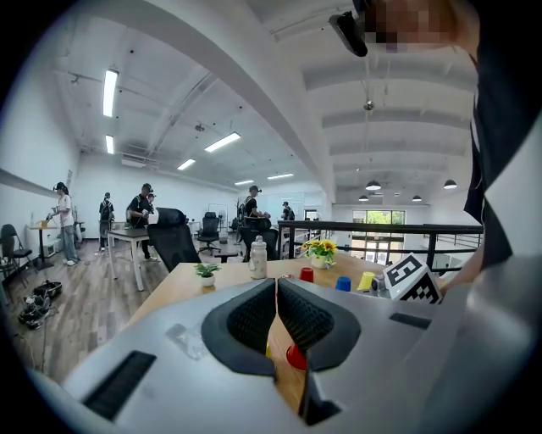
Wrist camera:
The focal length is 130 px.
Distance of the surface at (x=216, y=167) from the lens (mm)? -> Maybe 5696 mm.
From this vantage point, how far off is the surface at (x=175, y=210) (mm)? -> 1028 mm, roughly.
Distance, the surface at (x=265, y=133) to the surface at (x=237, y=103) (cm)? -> Close to 130 cm.
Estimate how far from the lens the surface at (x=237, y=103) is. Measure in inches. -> 90 in.
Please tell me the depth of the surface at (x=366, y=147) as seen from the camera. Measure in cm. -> 351 cm, roughly.
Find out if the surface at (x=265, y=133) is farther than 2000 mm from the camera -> Yep.
